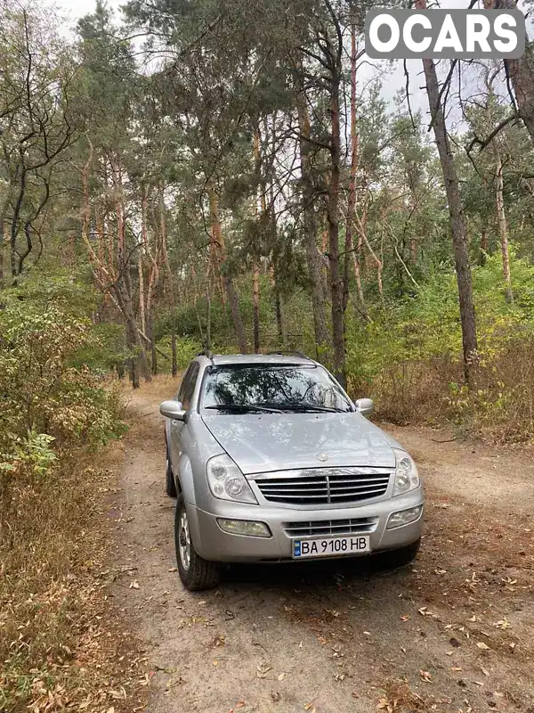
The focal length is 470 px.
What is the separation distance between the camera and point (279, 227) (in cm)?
1217

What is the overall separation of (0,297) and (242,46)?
19.8 ft

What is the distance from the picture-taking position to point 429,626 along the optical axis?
3086 millimetres

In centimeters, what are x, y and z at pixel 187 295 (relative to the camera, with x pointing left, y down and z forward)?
(741, -567, 4416)

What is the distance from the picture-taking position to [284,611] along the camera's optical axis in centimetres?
330

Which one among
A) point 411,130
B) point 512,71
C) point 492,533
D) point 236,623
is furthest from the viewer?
point 411,130

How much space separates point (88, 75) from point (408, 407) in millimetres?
11649

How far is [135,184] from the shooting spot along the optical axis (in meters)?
23.4

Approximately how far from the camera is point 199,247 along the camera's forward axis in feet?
80.6

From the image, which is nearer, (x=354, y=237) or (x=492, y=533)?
(x=492, y=533)

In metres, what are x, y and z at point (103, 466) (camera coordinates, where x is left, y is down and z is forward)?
(2.76, 1.86, 8.02)

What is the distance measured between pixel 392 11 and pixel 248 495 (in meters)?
9.88

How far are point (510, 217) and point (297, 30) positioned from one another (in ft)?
76.1

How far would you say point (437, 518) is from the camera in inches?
200

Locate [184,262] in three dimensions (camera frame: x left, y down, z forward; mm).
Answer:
(5298, -6043, 30547)

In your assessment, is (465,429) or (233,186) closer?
(465,429)

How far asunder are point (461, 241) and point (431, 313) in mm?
6150

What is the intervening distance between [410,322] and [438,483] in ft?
26.7

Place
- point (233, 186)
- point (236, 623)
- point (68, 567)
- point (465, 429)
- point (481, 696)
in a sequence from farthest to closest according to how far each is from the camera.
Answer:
point (233, 186)
point (465, 429)
point (68, 567)
point (236, 623)
point (481, 696)

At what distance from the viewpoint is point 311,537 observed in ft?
10.3

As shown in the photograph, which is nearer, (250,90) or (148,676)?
(148,676)

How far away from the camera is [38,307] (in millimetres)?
7371

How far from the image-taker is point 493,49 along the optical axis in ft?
20.1
